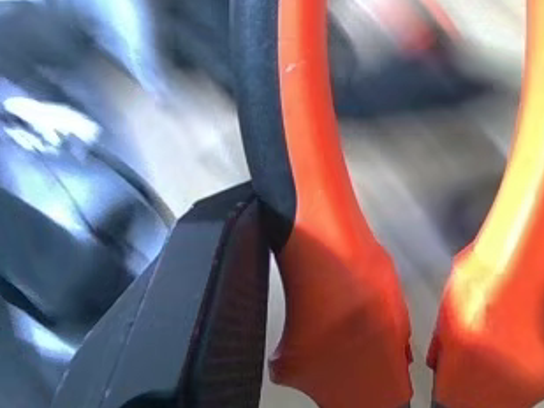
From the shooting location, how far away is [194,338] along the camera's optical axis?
0.069 m

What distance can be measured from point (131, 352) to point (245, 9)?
0.043 meters

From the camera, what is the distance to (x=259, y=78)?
86mm

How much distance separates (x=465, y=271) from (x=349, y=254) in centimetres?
1.5

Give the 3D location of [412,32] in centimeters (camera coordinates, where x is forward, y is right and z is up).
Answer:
(44.0, 9.2, 11.3)

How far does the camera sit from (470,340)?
3.35 inches

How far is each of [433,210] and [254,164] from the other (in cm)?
30.7

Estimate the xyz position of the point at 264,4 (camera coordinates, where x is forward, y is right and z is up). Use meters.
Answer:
(0.085, -0.001, 0.025)

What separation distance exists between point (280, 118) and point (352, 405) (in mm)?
39

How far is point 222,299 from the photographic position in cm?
7.5

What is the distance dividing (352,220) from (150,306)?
0.092ft

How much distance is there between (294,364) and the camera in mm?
92

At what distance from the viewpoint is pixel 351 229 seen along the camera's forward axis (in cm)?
8.7

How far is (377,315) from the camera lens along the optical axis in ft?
0.289

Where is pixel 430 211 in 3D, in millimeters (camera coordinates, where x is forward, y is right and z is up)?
(381, 89, -5)

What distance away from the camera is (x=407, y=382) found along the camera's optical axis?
3.64 inches

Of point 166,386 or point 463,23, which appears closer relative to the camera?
point 166,386

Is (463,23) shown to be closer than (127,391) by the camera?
No

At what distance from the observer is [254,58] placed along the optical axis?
8.6 cm
